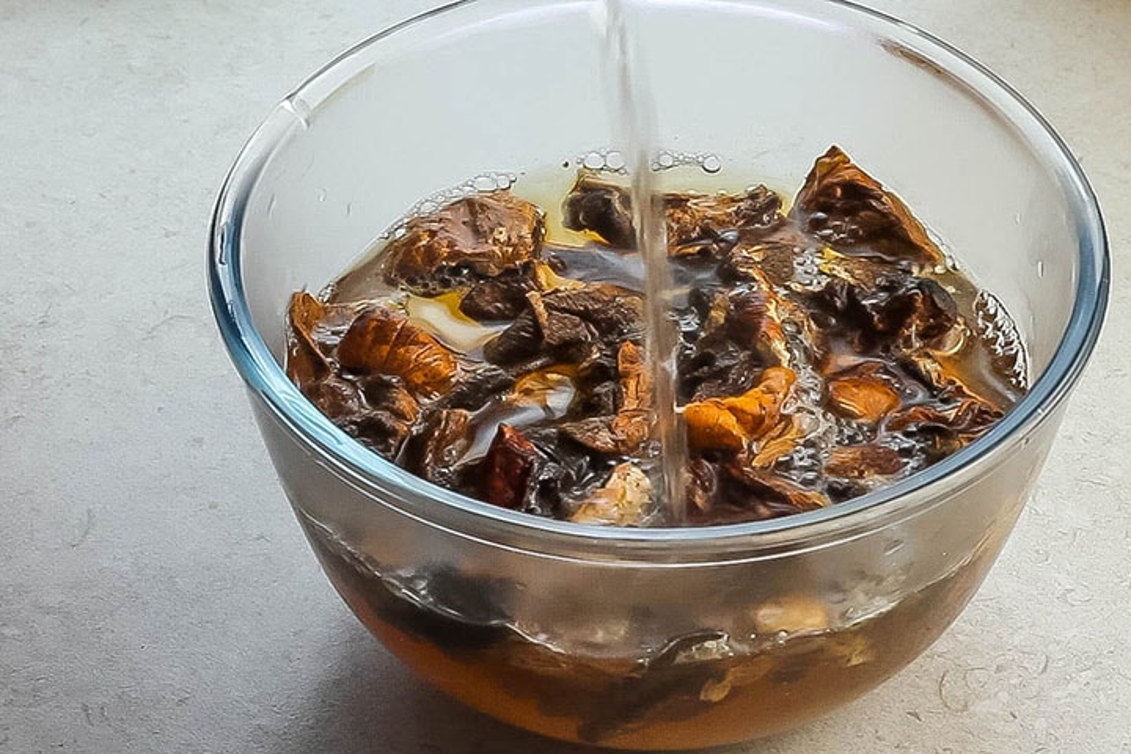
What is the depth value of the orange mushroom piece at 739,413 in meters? It's roughly 0.494 m from the lens.
